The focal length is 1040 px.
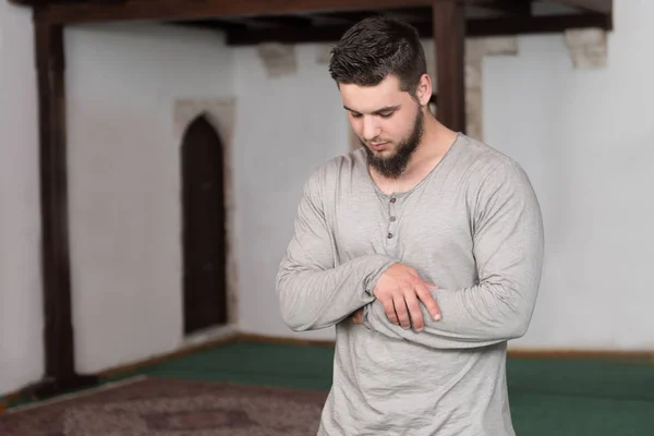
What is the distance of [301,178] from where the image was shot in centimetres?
969

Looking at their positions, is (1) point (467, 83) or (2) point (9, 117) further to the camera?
(1) point (467, 83)

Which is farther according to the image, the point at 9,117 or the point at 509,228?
the point at 9,117

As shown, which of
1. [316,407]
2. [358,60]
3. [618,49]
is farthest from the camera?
[618,49]

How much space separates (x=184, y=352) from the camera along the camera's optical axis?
30.7ft

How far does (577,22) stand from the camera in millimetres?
8414

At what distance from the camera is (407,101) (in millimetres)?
1986

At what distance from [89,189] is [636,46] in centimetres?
451

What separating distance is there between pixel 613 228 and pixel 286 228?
3.02 metres

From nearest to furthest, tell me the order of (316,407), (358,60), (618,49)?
(358,60) < (316,407) < (618,49)

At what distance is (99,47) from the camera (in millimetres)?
8312

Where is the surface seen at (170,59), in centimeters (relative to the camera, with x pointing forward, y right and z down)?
(923, -139, -141)

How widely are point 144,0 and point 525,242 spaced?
573 cm

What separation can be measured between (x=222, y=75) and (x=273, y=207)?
135 centimetres

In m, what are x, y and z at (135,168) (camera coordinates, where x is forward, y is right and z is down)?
(8.79, -1.61, -0.42)

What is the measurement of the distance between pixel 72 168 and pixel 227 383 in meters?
2.04

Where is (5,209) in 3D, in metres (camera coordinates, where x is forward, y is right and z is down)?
(7.47, -2.30, -0.06)

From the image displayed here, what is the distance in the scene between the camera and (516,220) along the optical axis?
6.53 ft

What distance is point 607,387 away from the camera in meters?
7.57

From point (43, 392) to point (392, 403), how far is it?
6027mm

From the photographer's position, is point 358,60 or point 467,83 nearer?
point 358,60

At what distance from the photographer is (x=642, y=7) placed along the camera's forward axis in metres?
8.31

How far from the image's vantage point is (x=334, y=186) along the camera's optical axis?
2.18 m
